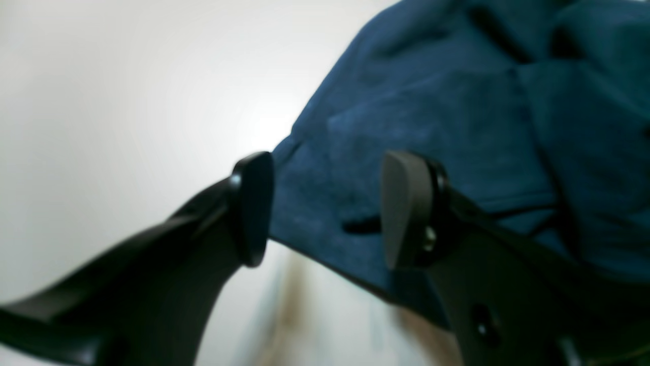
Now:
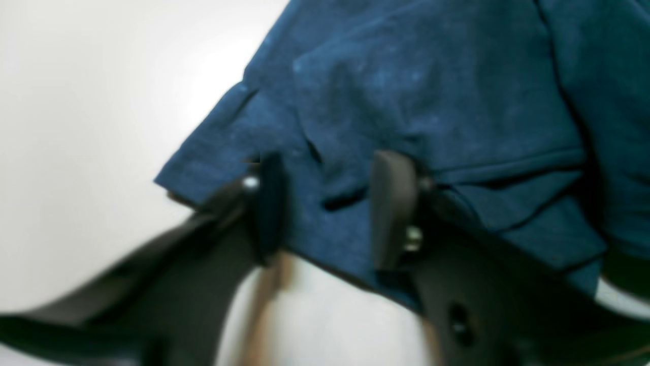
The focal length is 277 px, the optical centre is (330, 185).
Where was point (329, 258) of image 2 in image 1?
[358, 269]
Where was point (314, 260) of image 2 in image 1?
[345, 271]
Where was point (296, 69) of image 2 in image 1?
[330, 123]
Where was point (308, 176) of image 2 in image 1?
[340, 205]
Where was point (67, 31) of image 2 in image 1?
[153, 95]
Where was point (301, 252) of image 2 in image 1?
[336, 264]
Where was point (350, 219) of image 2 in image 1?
[373, 238]
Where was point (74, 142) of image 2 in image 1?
[160, 180]
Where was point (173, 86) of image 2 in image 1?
[235, 137]
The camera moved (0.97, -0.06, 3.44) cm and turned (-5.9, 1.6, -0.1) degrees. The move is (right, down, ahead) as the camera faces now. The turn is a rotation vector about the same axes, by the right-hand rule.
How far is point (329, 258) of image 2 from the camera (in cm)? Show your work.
Match in image 1: (358, 269)
Lens distortion: small
With the camera's turn undone = (358, 269) rotated by (5.9, -1.6, 0.1) degrees = (349, 239)
Parallax in x = 349 - 329 = 20 px
Pixels from centre = 349 - 330 = 19 px
Depth = (focal length * move right - pixels from centre * move ahead) / parallax = (277 * 0.97 - 19 * 3.44) / 20 = (268.69 - 65.36) / 20 = 203.33 / 20 = 10.2 cm
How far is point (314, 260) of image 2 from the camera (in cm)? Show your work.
Match in image 1: (345, 271)
Lens distortion: small
With the camera's turn undone = (345, 271) rotated by (5.9, -1.6, 0.1) degrees = (337, 241)
Parallax in x = 337 - 314 = 23 px
Pixels from centre = 337 - 330 = 7 px
Depth = (focal length * move right - pixels from centre * move ahead) / parallax = (277 * 0.97 - 7 * 3.44) / 23 = (268.69 - 24.08) / 23 = 244.61 / 23 = 10.6 cm
